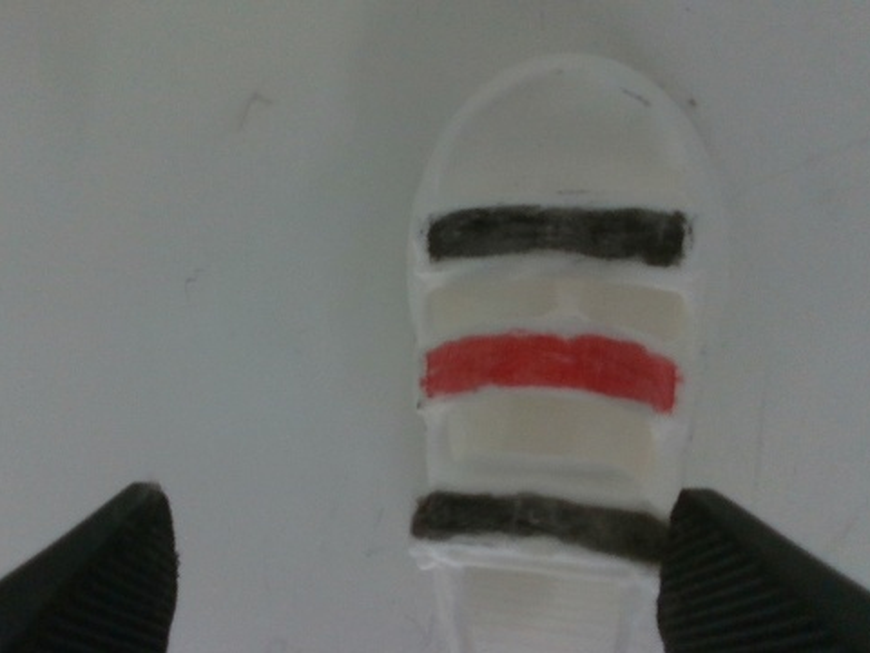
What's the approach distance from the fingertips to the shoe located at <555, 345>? 13 millimeters.
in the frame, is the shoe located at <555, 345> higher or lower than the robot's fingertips The shoe located at <555, 345> is higher in the frame.
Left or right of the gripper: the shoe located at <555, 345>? I'm going with right.
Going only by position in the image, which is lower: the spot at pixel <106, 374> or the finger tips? The finger tips are lower in the image.
